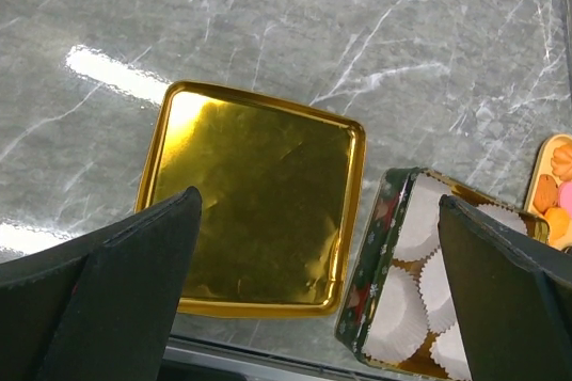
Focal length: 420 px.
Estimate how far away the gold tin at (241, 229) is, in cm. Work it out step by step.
True span ~ 18.3 cm
Edges: (227, 316), (265, 96)
Span in the image = sqrt((265 - 227)**2 + (316 - 96)**2) = 223 px
Distance from the camera = focal length * true span / span in the image = 420 * 18.3 / 223 = 34.5 cm
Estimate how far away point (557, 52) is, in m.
0.51
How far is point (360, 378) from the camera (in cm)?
38.6
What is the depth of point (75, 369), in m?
0.08
